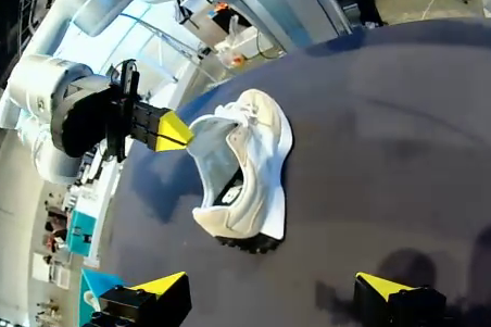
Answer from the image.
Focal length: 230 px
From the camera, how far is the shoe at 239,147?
Approx. 289 millimeters.

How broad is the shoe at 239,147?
Approx. 128 millimeters.

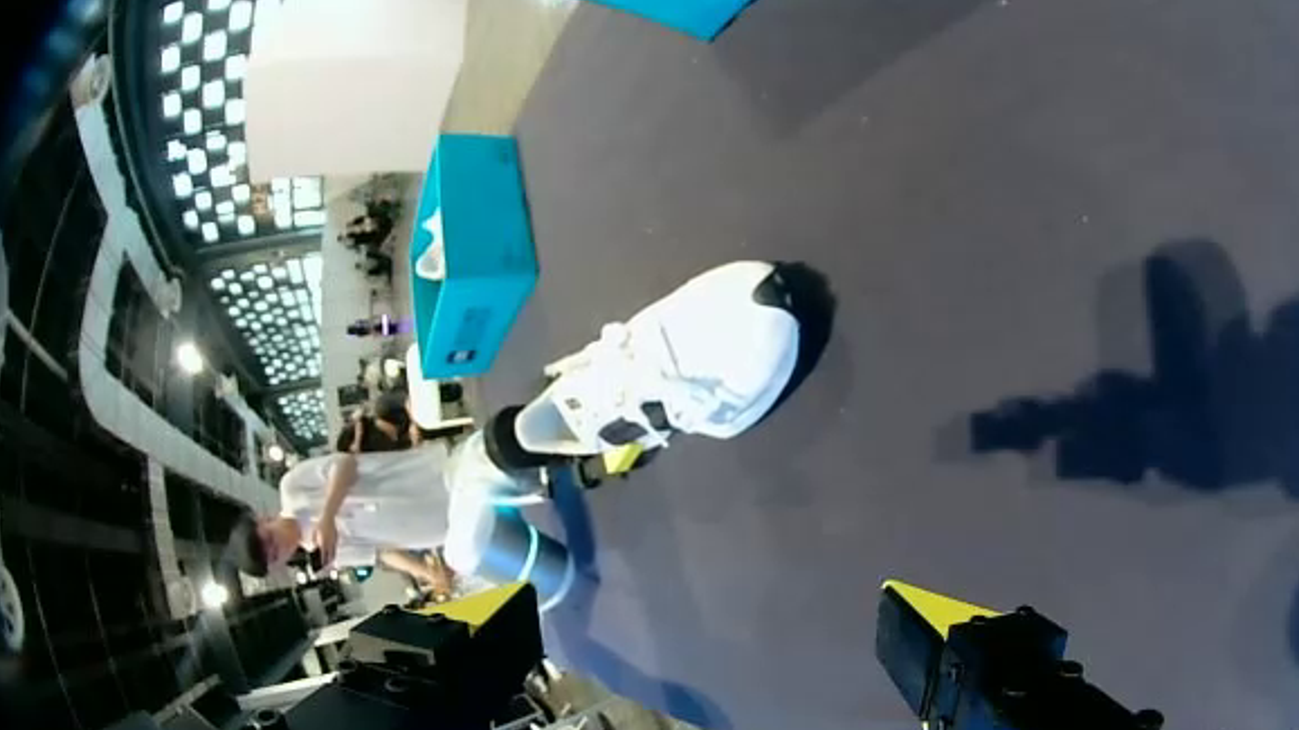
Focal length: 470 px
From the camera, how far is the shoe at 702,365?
Approx. 301 millimeters.

